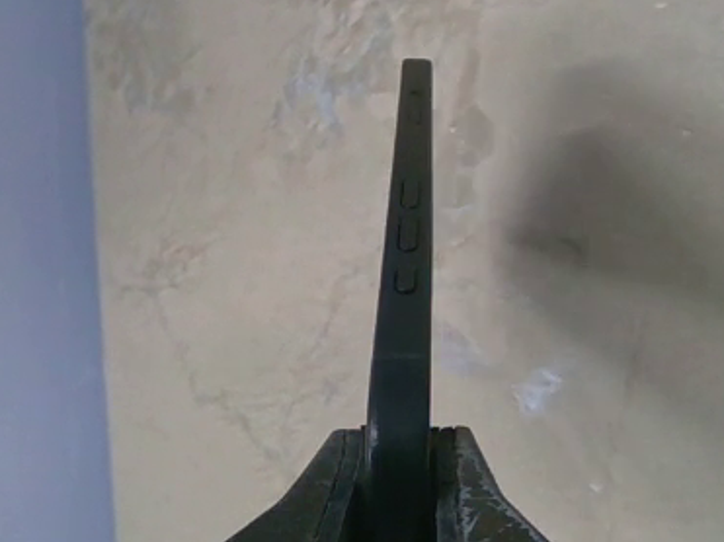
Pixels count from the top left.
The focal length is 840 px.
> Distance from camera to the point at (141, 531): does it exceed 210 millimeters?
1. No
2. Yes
2. Yes
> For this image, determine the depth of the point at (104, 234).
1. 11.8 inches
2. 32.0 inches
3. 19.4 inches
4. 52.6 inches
3. 19.4 inches
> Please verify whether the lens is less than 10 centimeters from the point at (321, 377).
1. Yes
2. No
2. No
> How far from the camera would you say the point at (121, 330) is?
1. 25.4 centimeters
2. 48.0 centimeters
2. 48.0 centimeters
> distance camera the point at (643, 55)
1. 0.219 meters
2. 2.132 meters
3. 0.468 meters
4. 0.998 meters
1. 0.219 meters
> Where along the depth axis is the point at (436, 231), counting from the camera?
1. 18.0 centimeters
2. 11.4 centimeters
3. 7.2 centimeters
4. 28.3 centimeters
4. 28.3 centimeters
